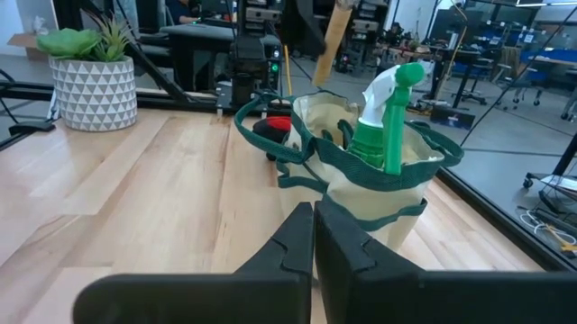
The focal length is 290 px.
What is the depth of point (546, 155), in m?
3.409
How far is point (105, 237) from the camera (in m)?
0.309
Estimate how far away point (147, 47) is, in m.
1.139
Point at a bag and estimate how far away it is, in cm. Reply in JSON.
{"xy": [325, 174], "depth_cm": 23.7}
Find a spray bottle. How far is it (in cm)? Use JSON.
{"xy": [377, 139], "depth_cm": 23.6}
